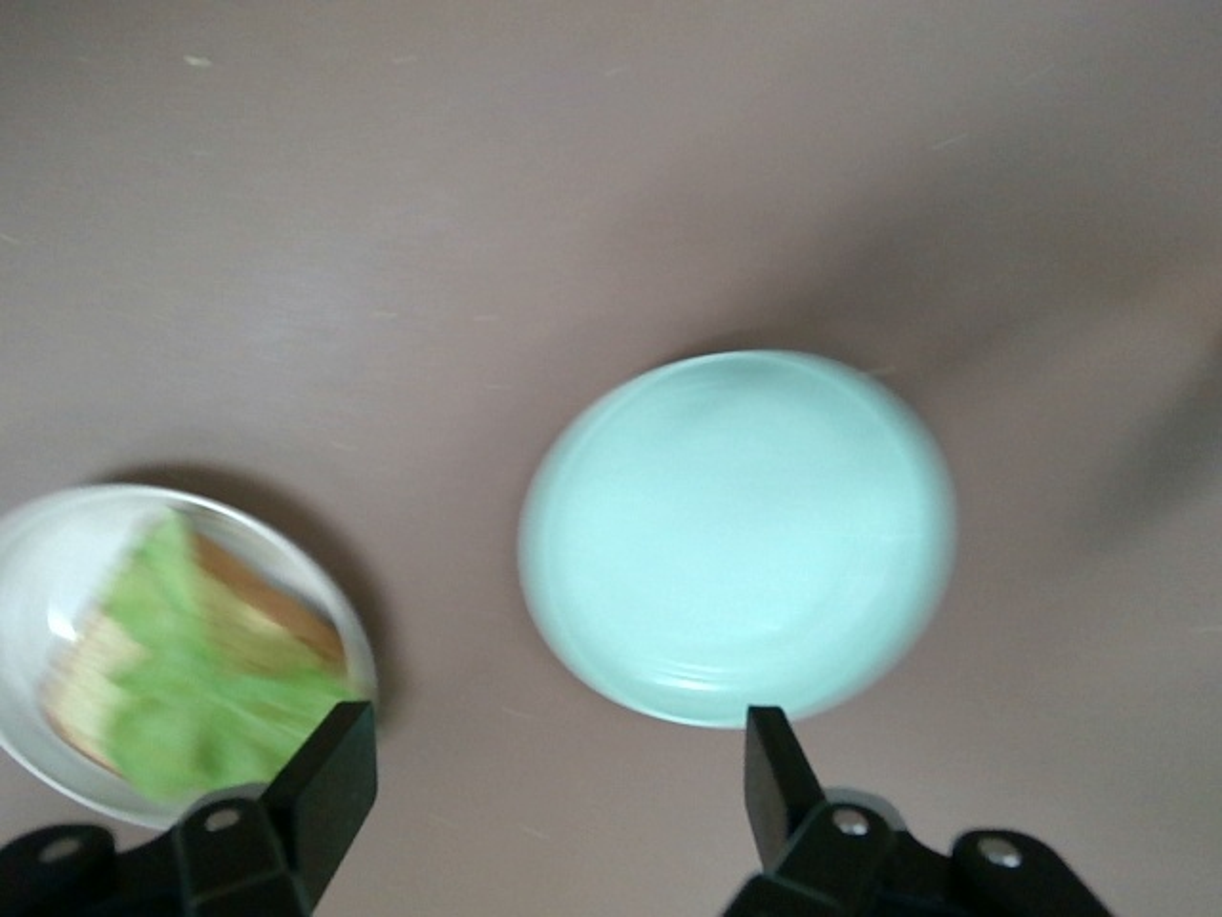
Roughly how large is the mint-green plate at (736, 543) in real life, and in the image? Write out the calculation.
Real span ≈ 23.0 cm
Edges: (520, 539), (951, 539)
Span in the image = 951 - 520 = 431 px
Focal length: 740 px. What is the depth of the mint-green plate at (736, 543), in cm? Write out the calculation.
Distance from the camera = focal length · real span / span in the image = 740 · 23.0 / 431 = 39.5 cm
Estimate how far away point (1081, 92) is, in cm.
32.5
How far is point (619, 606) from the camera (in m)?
0.391
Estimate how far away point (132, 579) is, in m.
0.345
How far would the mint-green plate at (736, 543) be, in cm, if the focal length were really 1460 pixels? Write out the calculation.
Distance from the camera = focal length · real span / span in the image = 1460 · 23.0 / 431 = 77.9 cm
